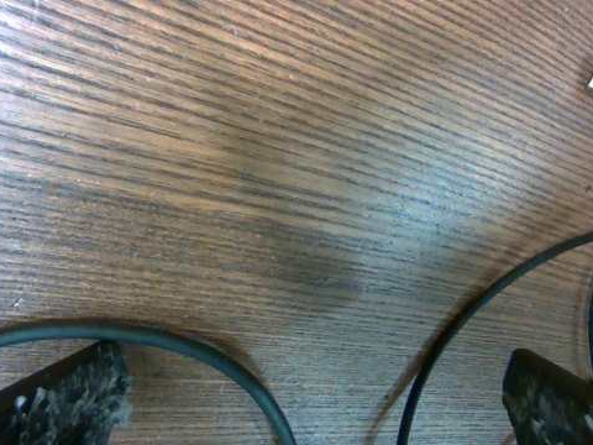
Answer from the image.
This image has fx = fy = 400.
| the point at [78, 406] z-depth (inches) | 3.2 |
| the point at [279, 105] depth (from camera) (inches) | 3.8 |
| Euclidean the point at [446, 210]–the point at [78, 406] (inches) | 4.2 |
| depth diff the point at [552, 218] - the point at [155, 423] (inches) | 1.2 |
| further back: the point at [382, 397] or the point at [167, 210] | point at [382, 397] |
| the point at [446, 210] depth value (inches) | 4.8 |
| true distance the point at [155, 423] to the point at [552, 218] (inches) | 5.6 |
